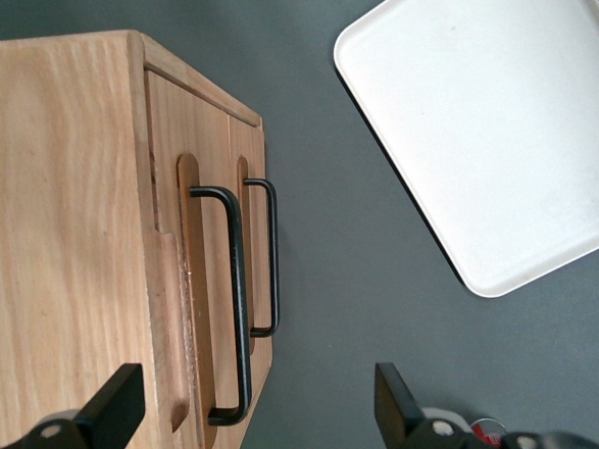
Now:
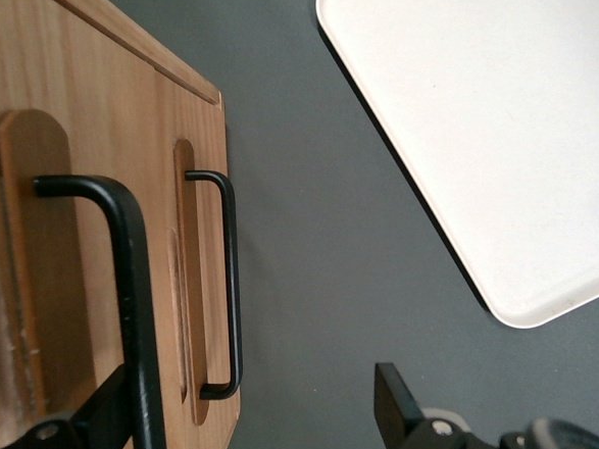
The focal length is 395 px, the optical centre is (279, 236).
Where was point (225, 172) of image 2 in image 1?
[265, 178]
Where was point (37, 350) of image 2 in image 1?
[190, 272]
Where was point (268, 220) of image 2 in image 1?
[295, 214]
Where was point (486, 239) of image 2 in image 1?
[462, 229]
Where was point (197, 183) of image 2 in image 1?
[249, 187]
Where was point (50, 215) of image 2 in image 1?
[193, 206]
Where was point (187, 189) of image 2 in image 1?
[244, 191]
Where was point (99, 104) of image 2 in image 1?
[206, 143]
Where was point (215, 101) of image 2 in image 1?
[258, 124]
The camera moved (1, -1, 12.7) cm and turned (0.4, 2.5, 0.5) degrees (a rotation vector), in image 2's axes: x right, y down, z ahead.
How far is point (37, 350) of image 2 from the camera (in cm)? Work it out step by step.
In image 1: (190, 272)
Lens distortion: small
With the camera's turn undone = (190, 272) rotated by (-0.4, -2.5, -0.5) degrees = (172, 276)
Disparity in x = 172 - 37 = 135 px
Pixels from centre = 172 - 279 = -107 px
Depth = (focal length · move right - pixels from centre · move ahead) / disparity = (395 · 1 - (-107) · 12.7) / 135 = (395 - (-1358.9)) / 135 = 1753.9 / 135 = 13.0 cm
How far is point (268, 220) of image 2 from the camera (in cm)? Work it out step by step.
In image 1: (295, 214)
Lens distortion: small
With the camera's turn undone = (295, 214) rotated by (-0.4, -2.5, -0.5) degrees = (278, 217)
Disparity in x = 278 - 268 = 10 px
Pixels from centre = 278 - 279 = -1 px
Depth = (focal length · move right - pixels from centre · move ahead) / disparity = (395 · 1 - (-1) · 12.7) / 10 = (395 - (-12.7)) / 10 = 407.7 / 10 = 40.8 cm
